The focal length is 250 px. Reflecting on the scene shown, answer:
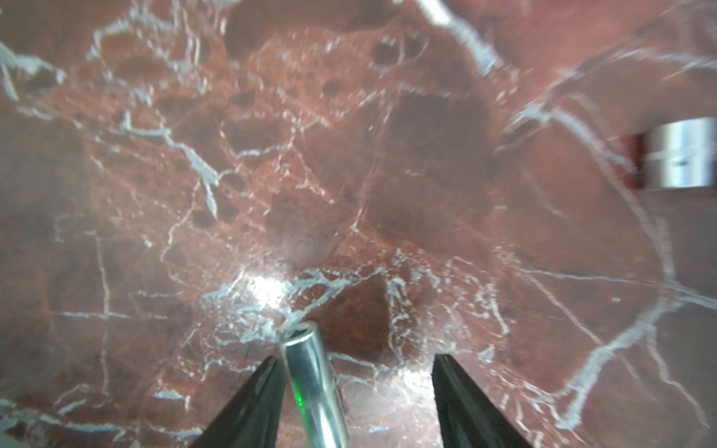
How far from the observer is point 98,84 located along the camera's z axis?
11.0cm

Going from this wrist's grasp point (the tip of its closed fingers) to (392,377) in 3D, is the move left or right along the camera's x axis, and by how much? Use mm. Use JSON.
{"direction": "right", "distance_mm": 17}

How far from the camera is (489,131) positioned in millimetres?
134

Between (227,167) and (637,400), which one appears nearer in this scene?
(227,167)

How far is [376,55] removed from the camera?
127mm

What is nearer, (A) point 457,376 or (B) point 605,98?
(A) point 457,376

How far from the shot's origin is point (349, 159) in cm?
12.4

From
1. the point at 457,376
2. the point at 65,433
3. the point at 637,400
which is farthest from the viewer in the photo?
the point at 637,400

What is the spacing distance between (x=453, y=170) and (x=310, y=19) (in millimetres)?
100

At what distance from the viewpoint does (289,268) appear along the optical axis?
0.119 meters

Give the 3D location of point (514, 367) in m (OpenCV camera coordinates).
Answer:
(0.084, 0.072, 0.134)

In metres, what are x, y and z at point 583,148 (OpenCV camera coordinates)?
(0.129, -0.040, 0.142)

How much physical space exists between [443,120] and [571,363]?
5.66 inches

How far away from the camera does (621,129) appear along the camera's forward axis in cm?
14.6

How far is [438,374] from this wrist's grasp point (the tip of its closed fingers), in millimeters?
29

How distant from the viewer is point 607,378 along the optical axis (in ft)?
0.463

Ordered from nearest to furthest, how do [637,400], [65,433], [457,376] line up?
[457,376], [65,433], [637,400]

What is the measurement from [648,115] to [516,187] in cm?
9.7

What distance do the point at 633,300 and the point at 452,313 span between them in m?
0.112

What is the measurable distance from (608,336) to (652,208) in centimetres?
7.6

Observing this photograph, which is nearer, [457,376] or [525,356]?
[457,376]

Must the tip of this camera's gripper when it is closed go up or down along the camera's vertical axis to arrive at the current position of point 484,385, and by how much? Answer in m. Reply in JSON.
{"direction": "down", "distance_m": 0.029}

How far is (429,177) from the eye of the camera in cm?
12.9

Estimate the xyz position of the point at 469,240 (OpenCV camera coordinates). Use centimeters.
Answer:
(5.9, 0.9, 13.1)

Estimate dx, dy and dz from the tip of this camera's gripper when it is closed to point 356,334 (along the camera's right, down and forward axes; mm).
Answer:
(0, 1, 27)

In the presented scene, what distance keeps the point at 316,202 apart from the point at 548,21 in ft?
0.529

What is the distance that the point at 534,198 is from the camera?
0.137 metres
